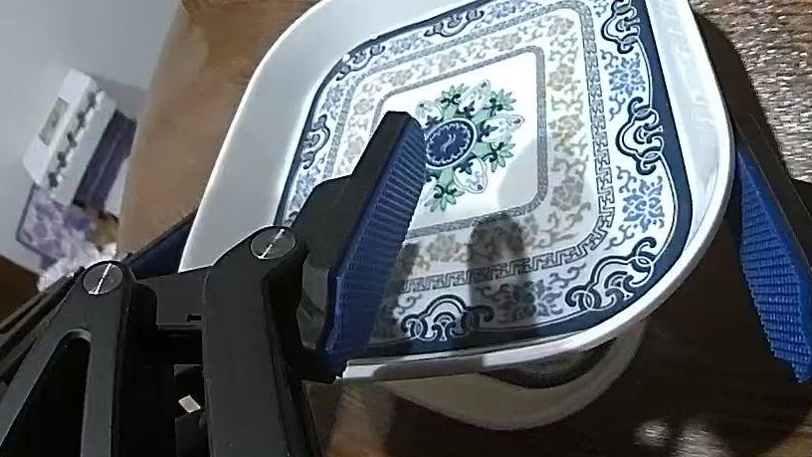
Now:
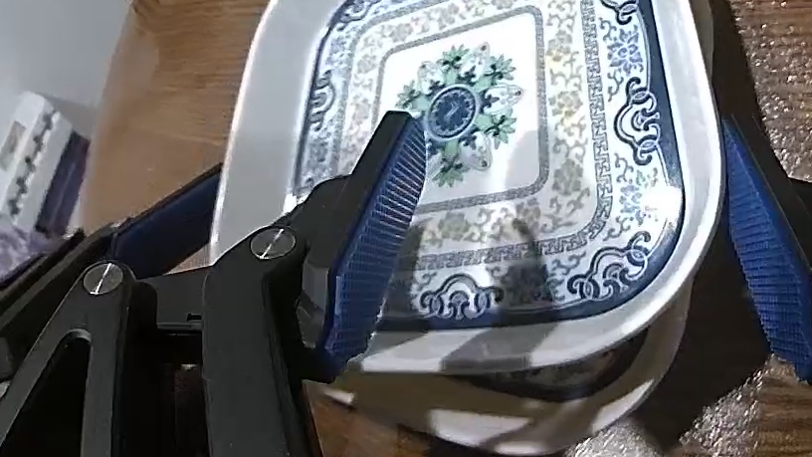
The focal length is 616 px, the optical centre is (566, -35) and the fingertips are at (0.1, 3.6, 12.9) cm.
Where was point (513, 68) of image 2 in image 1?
[513, 100]
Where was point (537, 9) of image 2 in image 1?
[539, 48]
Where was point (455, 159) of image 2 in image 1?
[449, 185]
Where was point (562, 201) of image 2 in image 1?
[561, 216]
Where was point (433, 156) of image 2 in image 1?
[427, 183]
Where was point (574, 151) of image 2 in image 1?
[574, 168]
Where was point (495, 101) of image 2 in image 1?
[493, 130]
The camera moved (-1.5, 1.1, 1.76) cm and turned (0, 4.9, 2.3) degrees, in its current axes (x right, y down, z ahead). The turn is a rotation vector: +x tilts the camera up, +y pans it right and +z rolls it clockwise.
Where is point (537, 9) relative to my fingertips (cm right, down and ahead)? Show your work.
Same point in image 1: (539, 48)
Lens distortion: small
Corrected for the turn = (539, 48) rotated by (0, -4.9, -2.3) degrees = (489, 51)
Parallax in x = 489 − 537 = -48 px
Pixels from centre = 489 − 566 = -77 px
Depth = (focal length × move right − pixels from centre × move ahead) ÷ parallax = (616 × (-1.5) − (-77) × 1.76) ÷ (-48) = (-924 − (-135.52)) ÷ (-48) = -788.48 ÷ (-48) = 16.4 cm
Right of the camera = (x − centre x) × depth ÷ focal length = (537 − 566) × 16.4 ÷ 616 = -0.8 cm
Down from the camera = (y − centre y) × depth ÷ focal length = (9 − (-35)) × 16.4 ÷ 616 = 1.2 cm
From the fingertips = (right, down, depth) − fingertips = (-0.8, 1.2, 16.4) − (0.1, 3.6, 12.9) = (-0.9, -2.4, 3.5) cm
Would the fingertips close on that exact spot? no
